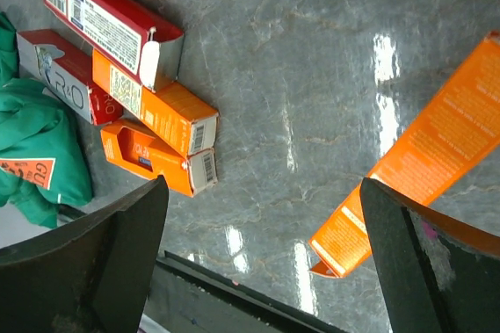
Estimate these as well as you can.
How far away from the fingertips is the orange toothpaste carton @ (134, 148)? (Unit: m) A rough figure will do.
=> 0.27 m
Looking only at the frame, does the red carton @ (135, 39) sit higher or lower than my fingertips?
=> higher
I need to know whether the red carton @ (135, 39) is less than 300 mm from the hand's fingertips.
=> yes
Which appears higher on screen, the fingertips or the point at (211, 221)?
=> the fingertips
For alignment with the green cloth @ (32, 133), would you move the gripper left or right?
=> left
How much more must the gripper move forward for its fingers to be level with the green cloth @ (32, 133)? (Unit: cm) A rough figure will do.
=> 23 cm
